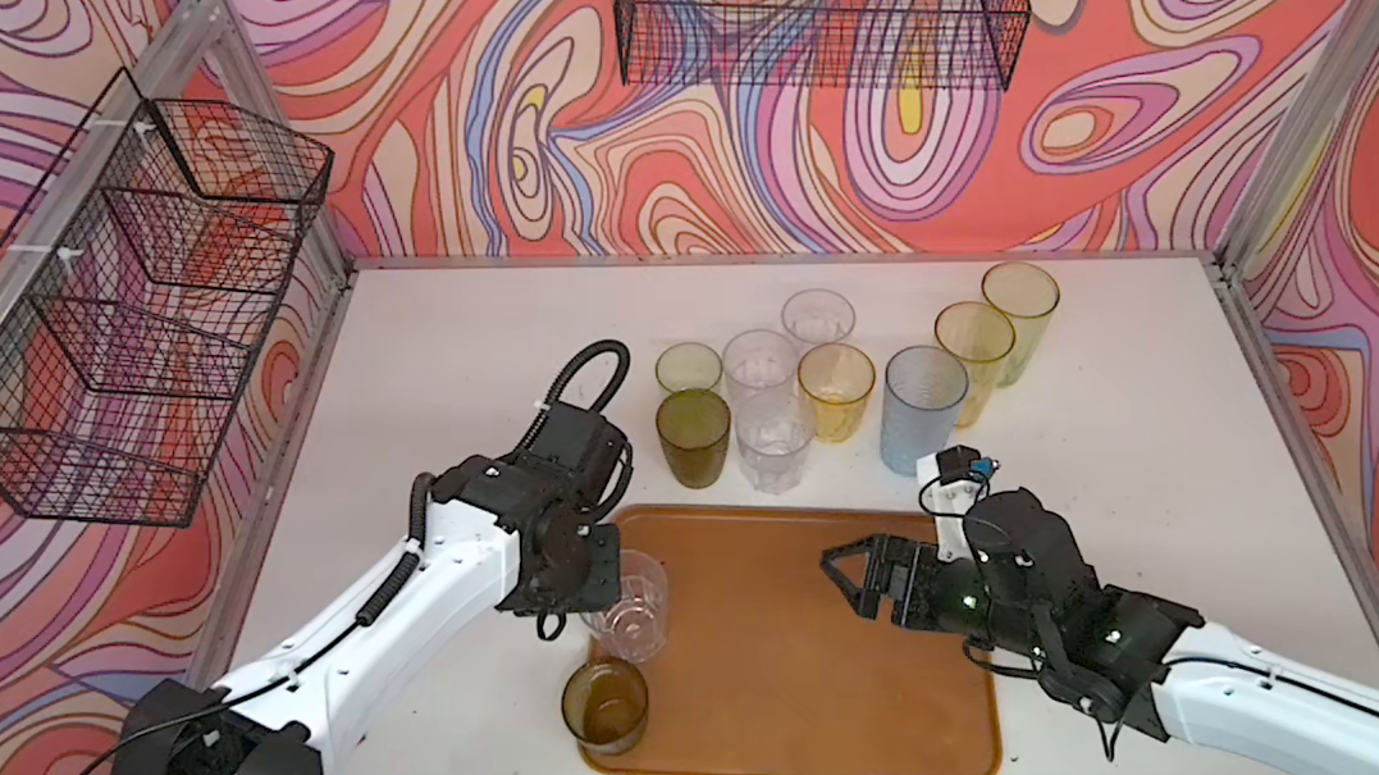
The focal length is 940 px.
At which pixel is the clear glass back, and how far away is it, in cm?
(813, 315), 112.5 cm
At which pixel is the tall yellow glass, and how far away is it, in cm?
(980, 336), 104.3 cm
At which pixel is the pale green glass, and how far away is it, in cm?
(680, 367), 103.8 cm
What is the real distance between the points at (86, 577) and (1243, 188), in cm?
132.8
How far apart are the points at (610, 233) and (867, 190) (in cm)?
34.1
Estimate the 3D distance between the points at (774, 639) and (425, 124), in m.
0.71
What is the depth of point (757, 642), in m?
0.91
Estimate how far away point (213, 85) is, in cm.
99.6
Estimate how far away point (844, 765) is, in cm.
83.4
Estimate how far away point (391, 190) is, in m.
1.18
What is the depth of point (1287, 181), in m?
1.16
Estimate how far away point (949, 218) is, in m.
1.22
